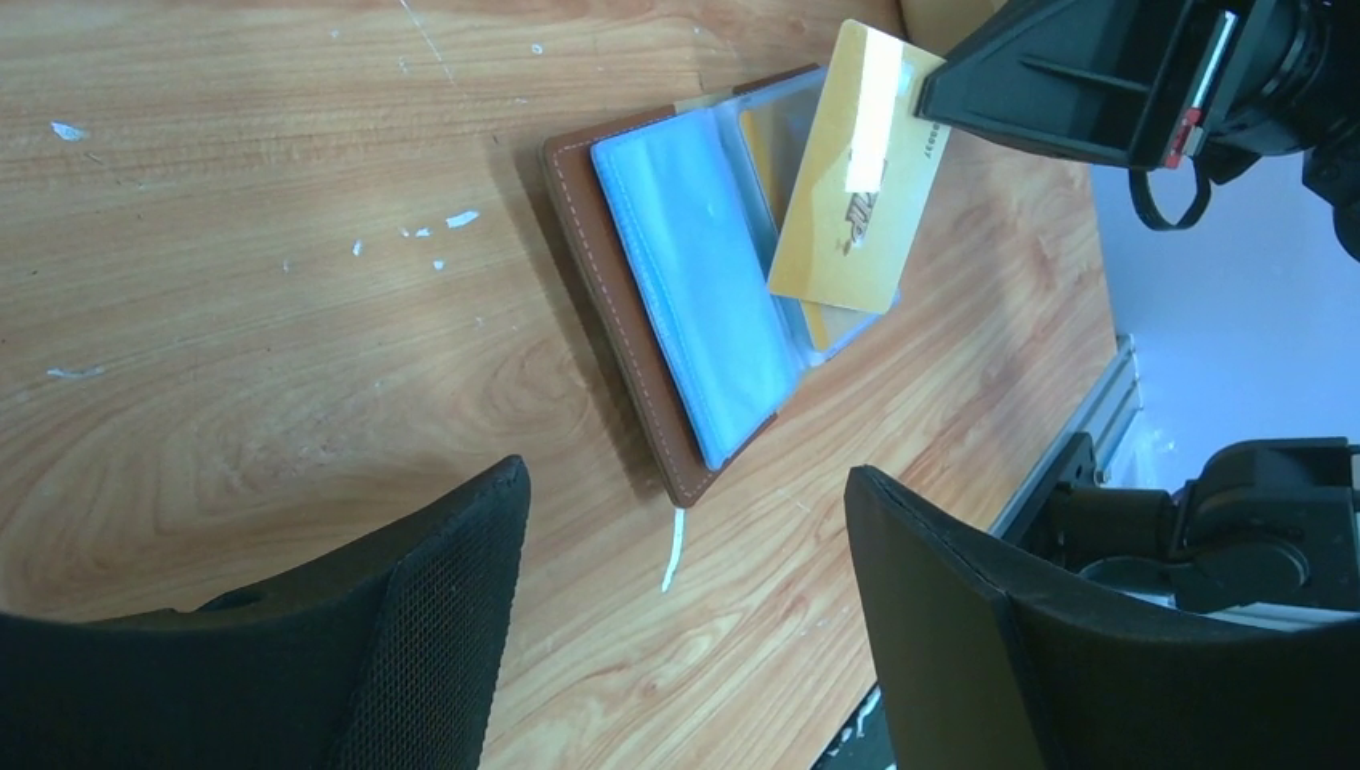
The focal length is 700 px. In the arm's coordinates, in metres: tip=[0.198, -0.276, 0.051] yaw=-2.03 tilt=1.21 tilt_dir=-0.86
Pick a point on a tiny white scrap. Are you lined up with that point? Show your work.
Tiny white scrap: pixel (63, 129)
Spot straight below the gripper: (566, 481)
Error right in the picture ≈ -0.105 m
Error up in the picture ≈ 0.053 m
Picture right, in the arm's axes = (cos(yaw), sin(yaw)) = (cos(-2.03), sin(-2.03)) = (-0.443, -0.896)
Picture up, in the arm's axes = (-sin(yaw), cos(yaw)) = (0.896, -0.443)
Move = error right × picture right + error up × picture up = -0.105 × (-0.443, -0.896) + 0.053 × (0.896, -0.443) = (0.094, 0.071) m
Goal = tip + move = (0.198, -0.276) + (0.094, 0.071) = (0.292, -0.205) m
Length of the move = √(0.094² + 0.071²) = 0.118 m
Lined up (within 0.02 m)? 0.118 ≥ 0.02, so no
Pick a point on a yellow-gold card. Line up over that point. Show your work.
Yellow-gold card: pixel (876, 148)
Spot straight below the gripper: (566, 481)
Error right in the picture ≈ 0.082 m
Error up in the picture ≈ 0.110 m
Picture right, in the arm's axes = (cos(yaw), sin(yaw)) = (cos(-2.03), sin(-2.03)) = (-0.443, -0.896)
Picture up, in the arm's axes = (-sin(yaw), cos(yaw)) = (0.896, -0.443)
Move = error right × picture right + error up × picture up = 0.082 × (-0.443, -0.896) + 0.110 × (0.896, -0.443) = (0.062, -0.122) m
Goal = tip + move = (0.198, -0.276) + (0.062, -0.122) = (0.260, -0.398) m
Length of the move = √(0.062² + (-0.122)²) = 0.137 m
Lined up before moving (within 0.02 m)? 0.137 ≥ 0.02, so no
